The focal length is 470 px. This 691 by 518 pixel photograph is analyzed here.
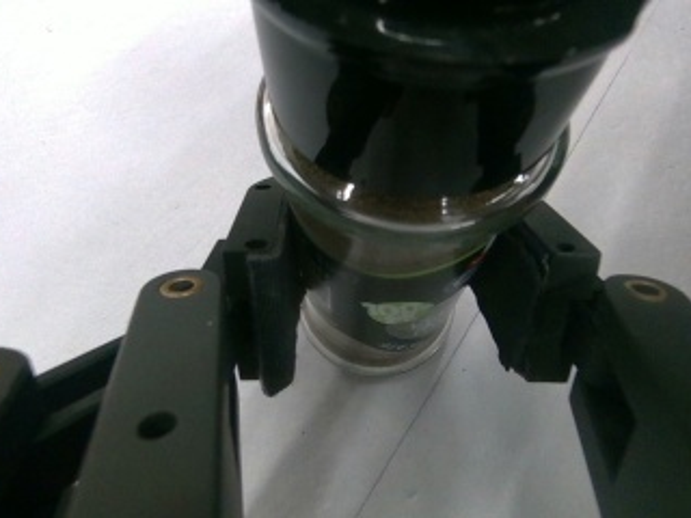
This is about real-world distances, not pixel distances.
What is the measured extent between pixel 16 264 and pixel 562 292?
147mm

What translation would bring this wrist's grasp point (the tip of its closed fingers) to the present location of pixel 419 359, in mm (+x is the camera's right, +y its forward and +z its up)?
(12, 11, -30)

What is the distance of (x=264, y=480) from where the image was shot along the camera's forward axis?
0.369ft

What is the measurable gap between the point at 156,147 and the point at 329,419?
0.106 m

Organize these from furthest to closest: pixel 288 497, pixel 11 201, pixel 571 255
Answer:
1. pixel 11 201
2. pixel 288 497
3. pixel 571 255

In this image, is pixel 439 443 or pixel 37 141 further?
pixel 37 141

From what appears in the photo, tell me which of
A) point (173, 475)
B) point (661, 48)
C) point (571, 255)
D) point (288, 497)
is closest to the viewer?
point (173, 475)

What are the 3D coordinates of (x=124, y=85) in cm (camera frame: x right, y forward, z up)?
(-8.0, 17.2, 6.3)

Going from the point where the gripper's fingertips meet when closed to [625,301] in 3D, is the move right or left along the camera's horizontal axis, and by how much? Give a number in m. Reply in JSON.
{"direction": "right", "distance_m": 0.024}

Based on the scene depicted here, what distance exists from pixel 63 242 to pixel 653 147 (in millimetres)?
196

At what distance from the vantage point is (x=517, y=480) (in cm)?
11.2

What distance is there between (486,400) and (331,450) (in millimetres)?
42

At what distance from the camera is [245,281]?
0.061 m

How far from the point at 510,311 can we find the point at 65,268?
12.7 centimetres

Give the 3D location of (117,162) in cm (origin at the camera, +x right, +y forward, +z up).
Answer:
(-7.5, 15.6, 3.2)

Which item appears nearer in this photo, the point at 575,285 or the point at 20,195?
the point at 575,285

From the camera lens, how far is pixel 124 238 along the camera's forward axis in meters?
0.143

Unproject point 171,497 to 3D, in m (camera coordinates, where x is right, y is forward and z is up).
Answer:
(-0.011, 0.031, -0.016)

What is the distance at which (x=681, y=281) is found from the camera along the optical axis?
0.137 meters

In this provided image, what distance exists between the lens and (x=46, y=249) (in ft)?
0.462

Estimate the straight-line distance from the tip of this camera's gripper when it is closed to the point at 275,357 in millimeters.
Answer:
50

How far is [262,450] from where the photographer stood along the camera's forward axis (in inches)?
4.55

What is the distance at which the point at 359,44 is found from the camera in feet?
0.105

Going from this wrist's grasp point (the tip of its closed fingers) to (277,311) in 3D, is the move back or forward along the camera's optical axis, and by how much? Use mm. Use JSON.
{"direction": "back", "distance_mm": 46}

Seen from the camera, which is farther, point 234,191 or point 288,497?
point 234,191

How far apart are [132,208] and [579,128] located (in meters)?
0.154

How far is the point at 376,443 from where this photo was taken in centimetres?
11.6
